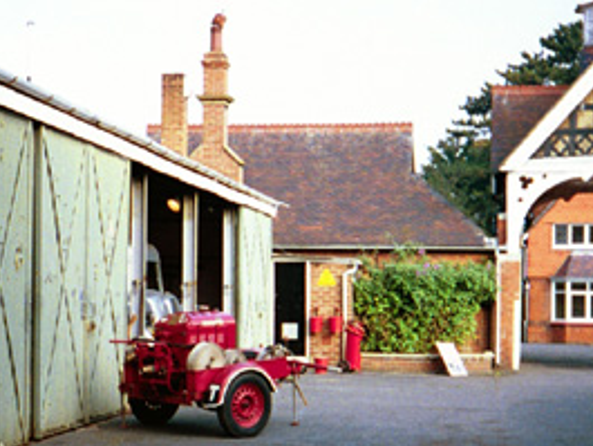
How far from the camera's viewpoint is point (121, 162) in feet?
43.0

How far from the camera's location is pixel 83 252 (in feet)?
39.3

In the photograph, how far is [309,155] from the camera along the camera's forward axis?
1174 inches

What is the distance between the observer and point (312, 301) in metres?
24.0

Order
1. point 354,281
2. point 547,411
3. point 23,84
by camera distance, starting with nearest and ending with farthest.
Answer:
point 23,84, point 547,411, point 354,281

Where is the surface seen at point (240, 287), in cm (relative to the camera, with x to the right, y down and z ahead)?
(-107, 124, 1936)

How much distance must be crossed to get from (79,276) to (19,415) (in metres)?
2.07

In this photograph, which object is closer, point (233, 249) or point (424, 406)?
point (424, 406)

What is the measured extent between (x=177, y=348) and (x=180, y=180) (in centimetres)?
435

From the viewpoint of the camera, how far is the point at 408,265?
928 inches

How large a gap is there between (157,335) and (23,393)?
5.70ft

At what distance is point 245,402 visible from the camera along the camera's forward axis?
438 inches

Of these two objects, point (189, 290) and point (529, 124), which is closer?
point (189, 290)

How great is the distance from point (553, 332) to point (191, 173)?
31787mm

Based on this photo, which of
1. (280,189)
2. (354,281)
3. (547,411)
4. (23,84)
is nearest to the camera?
(23,84)

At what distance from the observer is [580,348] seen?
1554 inches

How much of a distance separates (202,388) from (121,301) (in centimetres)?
280

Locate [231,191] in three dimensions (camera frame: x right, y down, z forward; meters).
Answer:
(-1.15, -0.56, 18.09)

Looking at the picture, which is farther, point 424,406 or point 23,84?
point 424,406

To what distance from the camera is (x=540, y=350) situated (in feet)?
118

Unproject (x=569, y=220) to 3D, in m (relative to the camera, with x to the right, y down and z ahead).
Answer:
(12.05, -0.10, 44.86)

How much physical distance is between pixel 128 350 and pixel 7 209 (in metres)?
2.49

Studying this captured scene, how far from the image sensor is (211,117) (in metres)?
27.0
